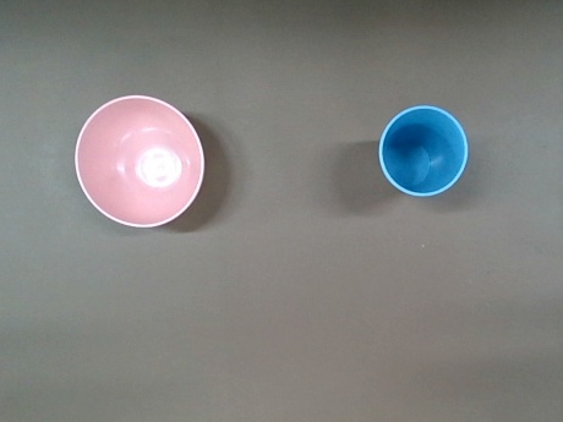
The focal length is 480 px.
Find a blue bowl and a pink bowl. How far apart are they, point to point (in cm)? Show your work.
Blue bowl: pixel (422, 149), depth: about 53.5 cm
Pink bowl: pixel (140, 153), depth: about 53.0 cm
Difference in the image plane: about 31.8 cm
Depth difference = 53.5 - 53.0 = 0.5 cm
Distance = sqrt(difference in the image plane^2 + depth difference^2) = sqrt(31.8^2 + 0.5^2) = 31.8 cm
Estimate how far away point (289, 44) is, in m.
0.531
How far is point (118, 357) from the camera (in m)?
0.574
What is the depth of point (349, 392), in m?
0.579
